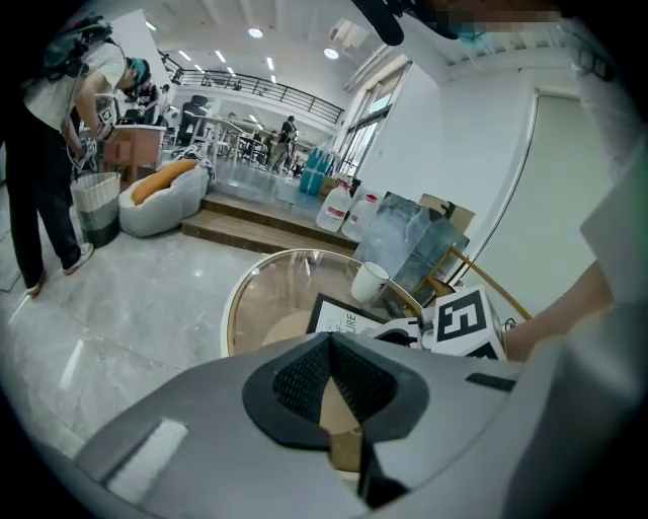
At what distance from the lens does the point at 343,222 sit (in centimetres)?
181.5

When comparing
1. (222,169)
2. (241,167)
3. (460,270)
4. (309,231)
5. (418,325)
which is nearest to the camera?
(418,325)

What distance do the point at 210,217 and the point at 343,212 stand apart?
125.7 cm

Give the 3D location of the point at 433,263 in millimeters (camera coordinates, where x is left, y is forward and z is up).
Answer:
(-677, 831, -40)

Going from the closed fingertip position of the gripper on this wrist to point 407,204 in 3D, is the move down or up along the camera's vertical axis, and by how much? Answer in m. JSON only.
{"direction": "up", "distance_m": 0.379}

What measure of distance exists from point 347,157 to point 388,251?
461.0 centimetres

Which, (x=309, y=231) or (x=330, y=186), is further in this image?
(x=330, y=186)

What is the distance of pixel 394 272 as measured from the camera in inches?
33.52

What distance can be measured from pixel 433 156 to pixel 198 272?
2260mm

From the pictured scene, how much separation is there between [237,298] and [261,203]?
1.53 m

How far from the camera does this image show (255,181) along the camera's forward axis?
6.377ft

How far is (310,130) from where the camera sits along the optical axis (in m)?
5.43

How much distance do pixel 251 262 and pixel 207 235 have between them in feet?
1.35

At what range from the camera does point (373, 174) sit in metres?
2.30

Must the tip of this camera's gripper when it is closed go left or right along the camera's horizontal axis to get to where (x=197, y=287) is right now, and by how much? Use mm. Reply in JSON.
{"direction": "left", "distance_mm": 686}

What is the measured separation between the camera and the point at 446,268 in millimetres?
822

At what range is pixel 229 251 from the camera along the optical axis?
3.302 ft

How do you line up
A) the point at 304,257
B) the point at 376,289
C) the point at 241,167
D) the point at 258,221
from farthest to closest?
1. the point at 241,167
2. the point at 258,221
3. the point at 304,257
4. the point at 376,289

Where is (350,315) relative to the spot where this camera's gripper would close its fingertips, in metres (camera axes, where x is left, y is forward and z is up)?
(-0.049, 0.208, -0.075)

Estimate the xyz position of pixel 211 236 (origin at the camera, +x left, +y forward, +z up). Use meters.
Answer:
(0.850, 0.984, 0.150)

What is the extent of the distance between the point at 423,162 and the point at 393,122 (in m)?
1.39

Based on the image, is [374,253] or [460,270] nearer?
[460,270]

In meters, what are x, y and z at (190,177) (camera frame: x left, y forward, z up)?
(0.962, 0.814, 0.567)

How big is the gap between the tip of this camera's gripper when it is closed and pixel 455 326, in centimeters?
12.0

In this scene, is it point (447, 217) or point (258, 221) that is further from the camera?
point (258, 221)

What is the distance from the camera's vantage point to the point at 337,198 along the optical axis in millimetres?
1470

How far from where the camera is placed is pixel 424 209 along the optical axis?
0.73 meters
